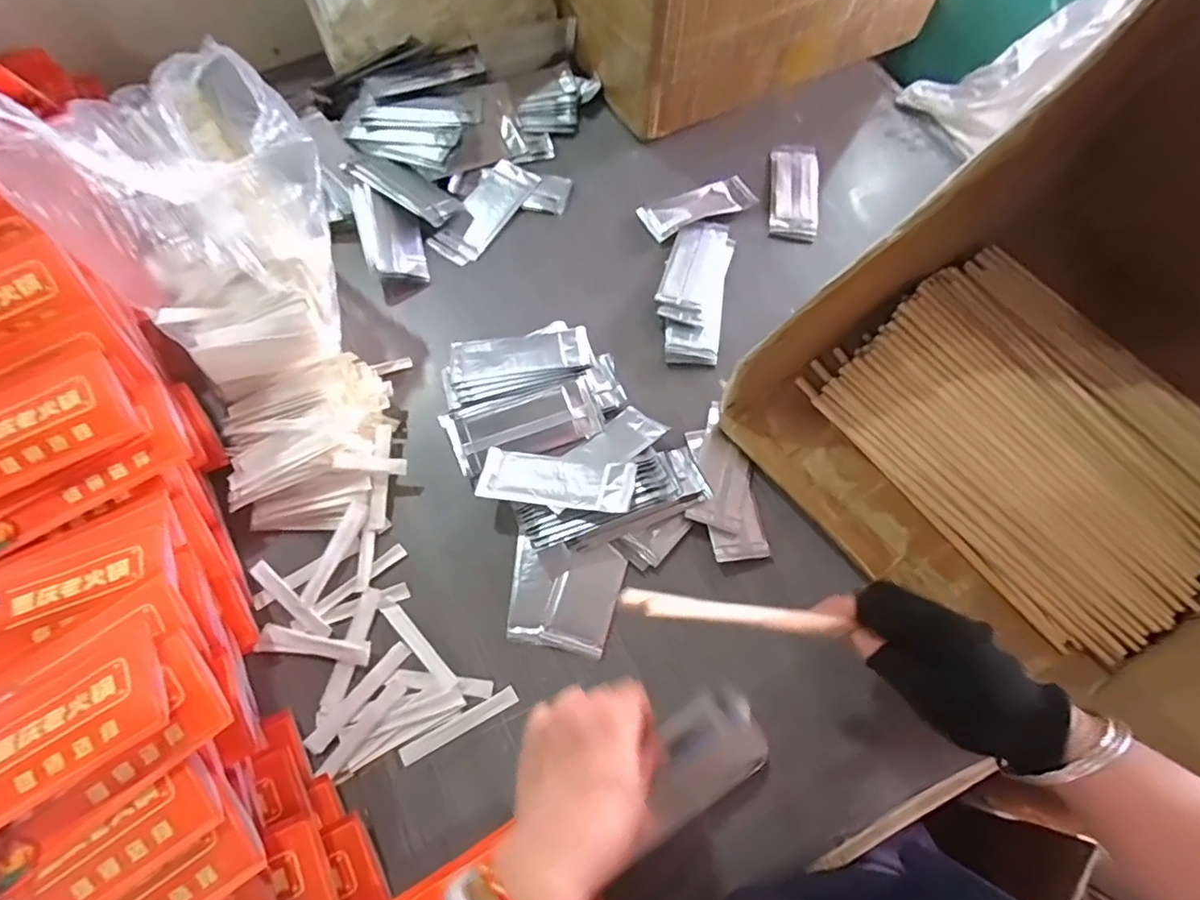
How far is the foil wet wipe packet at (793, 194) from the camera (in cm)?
61.4
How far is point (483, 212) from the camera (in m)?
0.586
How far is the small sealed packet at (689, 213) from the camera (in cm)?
60.4
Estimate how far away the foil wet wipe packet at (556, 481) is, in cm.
46.2
